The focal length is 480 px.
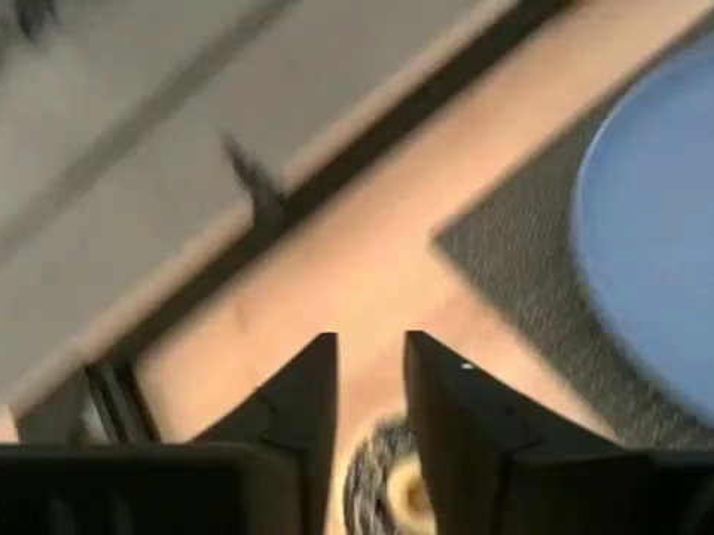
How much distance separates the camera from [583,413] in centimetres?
20.1

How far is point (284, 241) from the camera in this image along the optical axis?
0.268 metres

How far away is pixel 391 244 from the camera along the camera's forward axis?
0.250m

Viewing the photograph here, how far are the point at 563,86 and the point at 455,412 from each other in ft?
0.771

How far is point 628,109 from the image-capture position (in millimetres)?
213

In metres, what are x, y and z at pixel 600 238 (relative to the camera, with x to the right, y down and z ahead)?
(0.100, -0.012, 0.203)

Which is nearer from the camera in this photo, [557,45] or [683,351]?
[683,351]

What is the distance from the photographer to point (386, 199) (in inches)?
10.24

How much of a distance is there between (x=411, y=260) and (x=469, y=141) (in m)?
0.072

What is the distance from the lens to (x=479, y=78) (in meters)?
0.272

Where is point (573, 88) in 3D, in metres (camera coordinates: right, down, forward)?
(0.111, -0.092, 0.254)

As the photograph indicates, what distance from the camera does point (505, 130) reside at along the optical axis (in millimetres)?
256

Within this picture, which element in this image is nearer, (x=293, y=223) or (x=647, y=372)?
(x=647, y=372)

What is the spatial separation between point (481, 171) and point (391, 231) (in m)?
0.055

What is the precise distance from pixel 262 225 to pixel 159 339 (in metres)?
0.088

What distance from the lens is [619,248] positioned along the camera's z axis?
0.663ft

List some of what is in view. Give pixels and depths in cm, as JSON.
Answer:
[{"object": "dark brown donut", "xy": [383, 483], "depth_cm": 21.2}]

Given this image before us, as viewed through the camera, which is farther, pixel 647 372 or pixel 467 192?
pixel 467 192
